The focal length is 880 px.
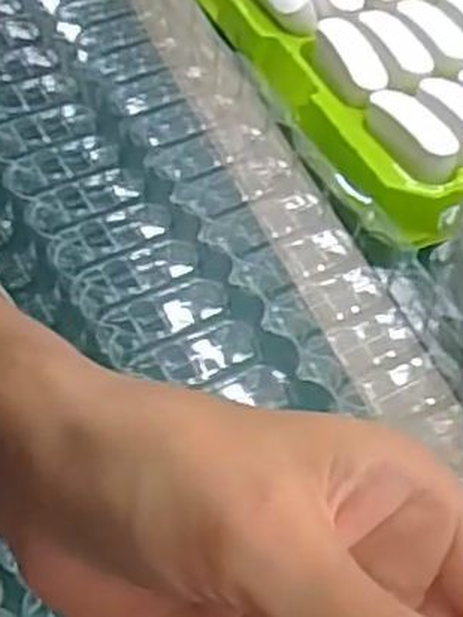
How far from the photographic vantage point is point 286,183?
49.4 centimetres

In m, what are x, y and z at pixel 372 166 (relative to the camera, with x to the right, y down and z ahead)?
(0.078, -0.077, 0.487)

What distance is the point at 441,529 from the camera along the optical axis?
0.582 feet

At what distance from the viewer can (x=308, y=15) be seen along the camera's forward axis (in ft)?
1.774

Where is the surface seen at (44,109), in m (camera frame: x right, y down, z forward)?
(-0.108, -0.114, 0.533)

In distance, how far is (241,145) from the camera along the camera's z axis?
0.519 metres

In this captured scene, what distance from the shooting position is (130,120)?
0.523 meters

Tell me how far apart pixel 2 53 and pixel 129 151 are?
12.0 cm

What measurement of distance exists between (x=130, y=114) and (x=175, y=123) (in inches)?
1.11

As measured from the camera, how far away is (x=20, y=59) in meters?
0.565

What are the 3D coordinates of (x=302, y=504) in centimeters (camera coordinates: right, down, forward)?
(1.3, 3.6, 15.8)

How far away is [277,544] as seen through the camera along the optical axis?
15.4cm

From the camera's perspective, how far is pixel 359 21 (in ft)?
1.789

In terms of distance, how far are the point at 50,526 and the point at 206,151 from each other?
347 millimetres

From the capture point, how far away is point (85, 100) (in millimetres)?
538

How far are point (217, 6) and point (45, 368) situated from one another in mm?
446
